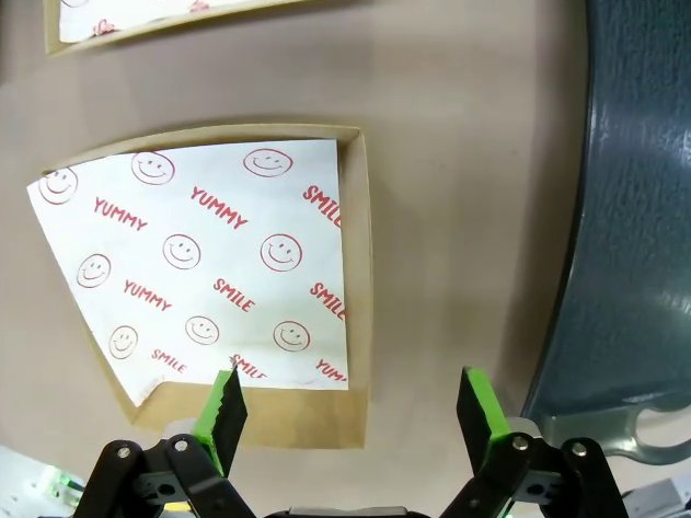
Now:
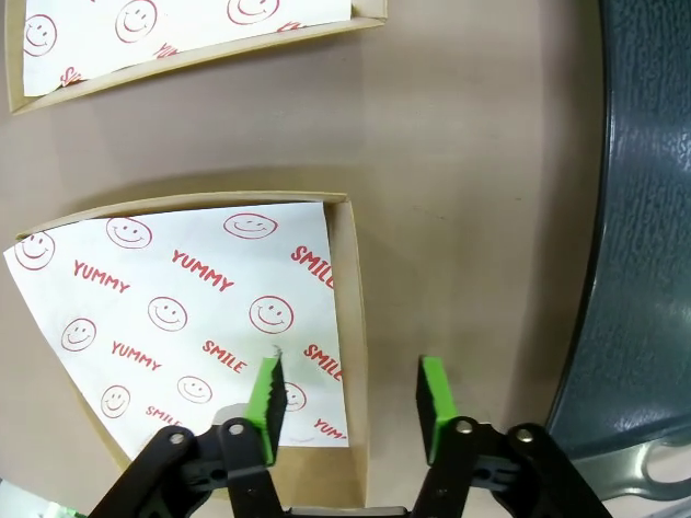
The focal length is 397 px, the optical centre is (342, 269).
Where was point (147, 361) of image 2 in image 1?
[157, 301]
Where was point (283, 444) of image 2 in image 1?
[285, 387]
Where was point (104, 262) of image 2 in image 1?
[124, 199]
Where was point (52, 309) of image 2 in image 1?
[70, 243]
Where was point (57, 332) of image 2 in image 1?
[74, 267]
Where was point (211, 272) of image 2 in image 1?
[227, 209]
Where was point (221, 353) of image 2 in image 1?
[231, 291]
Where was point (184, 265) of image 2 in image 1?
[202, 202]
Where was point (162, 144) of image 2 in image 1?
[187, 90]
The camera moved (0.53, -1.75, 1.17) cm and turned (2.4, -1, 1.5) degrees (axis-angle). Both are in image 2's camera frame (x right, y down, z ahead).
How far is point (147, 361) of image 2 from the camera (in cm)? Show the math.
Same point in image 1: (157, 301)
Lens distortion: too large to triangulate
Depth ~ 16.5 cm
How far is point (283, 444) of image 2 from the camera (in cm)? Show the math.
Same point in image 1: (285, 387)
Lens distortion: too large to triangulate
Depth ~ 18.7 cm
